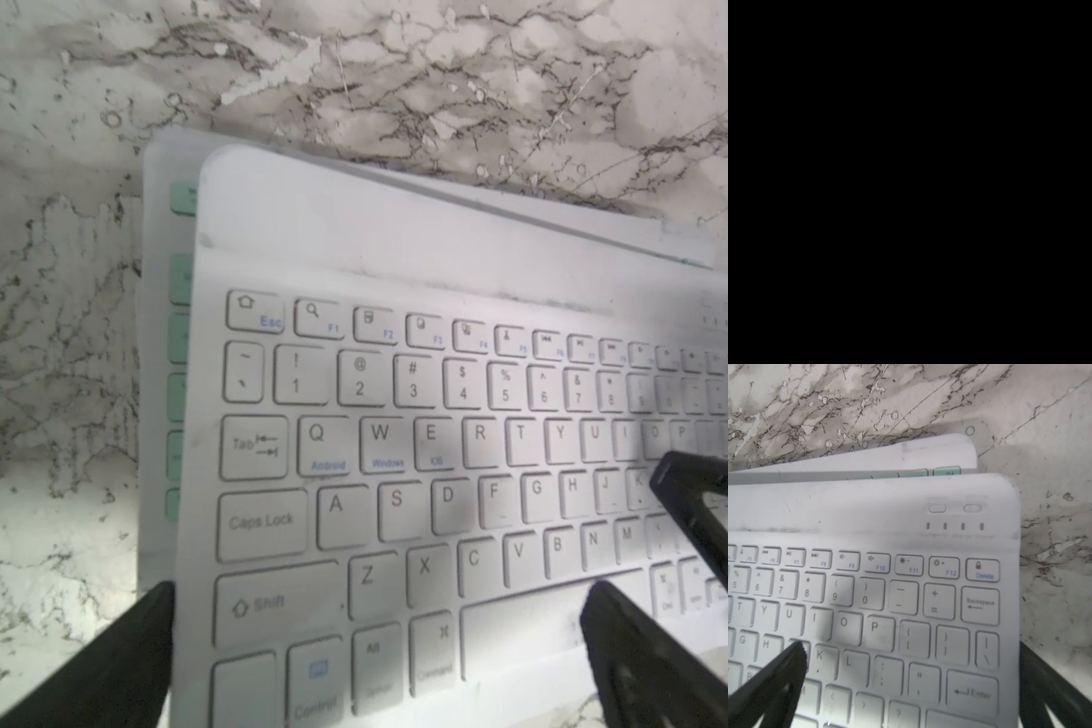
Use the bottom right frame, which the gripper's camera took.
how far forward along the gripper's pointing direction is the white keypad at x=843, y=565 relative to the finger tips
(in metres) Still 0.030m.
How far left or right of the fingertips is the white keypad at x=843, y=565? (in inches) From here, 1.4in left.
